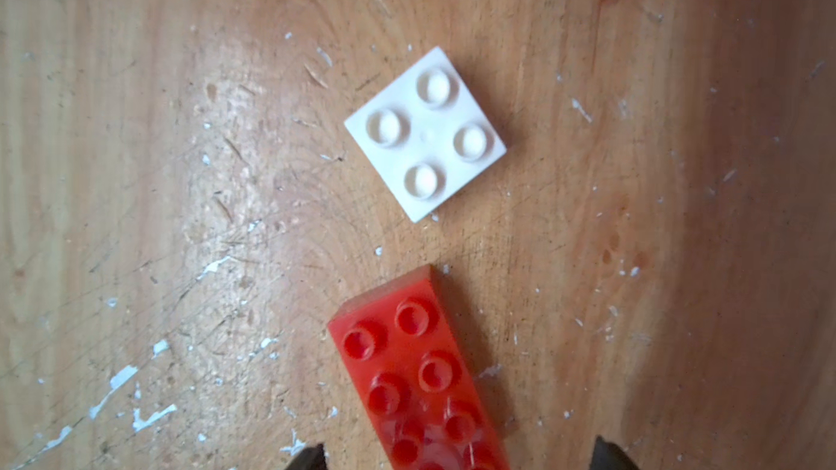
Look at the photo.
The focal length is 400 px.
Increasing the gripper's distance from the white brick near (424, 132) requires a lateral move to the right.
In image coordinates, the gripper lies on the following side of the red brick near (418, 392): right.
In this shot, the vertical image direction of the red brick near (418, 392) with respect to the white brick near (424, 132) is down.
